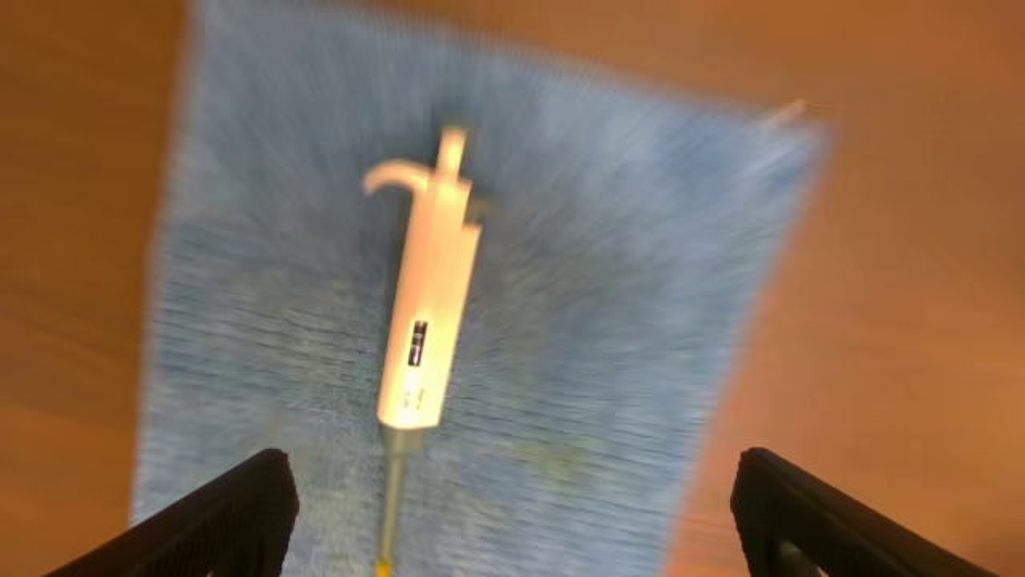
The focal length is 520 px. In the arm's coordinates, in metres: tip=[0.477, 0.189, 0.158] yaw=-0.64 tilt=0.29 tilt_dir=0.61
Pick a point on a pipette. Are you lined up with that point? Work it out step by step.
Pipette: pixel (428, 321)
Where the gripper would land: (492, 301)
Error right in the image ≈ -0.029 m
Error up in the image ≈ -0.004 m
Image right, in the arm's axes = (cos(yaw), sin(yaw)) = (cos(-0.64), sin(-0.64)) = (0.802, -0.597)
Image up, in the arm's axes = (-sin(yaw), cos(yaw)) = (0.597, 0.802)
Move = error right × image right + error up × image up = -0.029 × (0.802, -0.597) + (-0.004) × (0.597, 0.802) = (-0.026, 0.014) m
New position = tip + move = (0.477, 0.189) + (-0.026, 0.014) = (0.451, 0.203) m
Length of the move = √((-0.026)² + 0.014²) = 0.030 m
Lined up (within 0.02 m)? 0.030 ≥ 0.02, so no
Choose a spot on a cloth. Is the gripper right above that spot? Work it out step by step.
Cloth: pixel (643, 321)
Where the gripper would land: (492, 301)
Error right in the image ≈ 0.076 m
Error up in the image ≈ -0.010 m
Image right, in the arm's axes = (cos(yaw), sin(yaw)) = (cos(-0.64), sin(-0.64)) = (0.802, -0.597)
Image up, in the arm's axes = (-sin(yaw), cos(yaw)) = (0.597, 0.802)
Move = error right × image right + error up × image up = 0.076 × (0.802, -0.597) + (-0.010) × (0.597, 0.802) = (0.055, -0.053) m
New position = tip + move = (0.477, 0.189) + (0.055, -0.053) = (0.532, 0.136) m
Length of the move = √(0.055² + (-0.053)²) = 0.076 m
Lined up (within 0.02 m)? 0.076 ≥ 0.02, so no
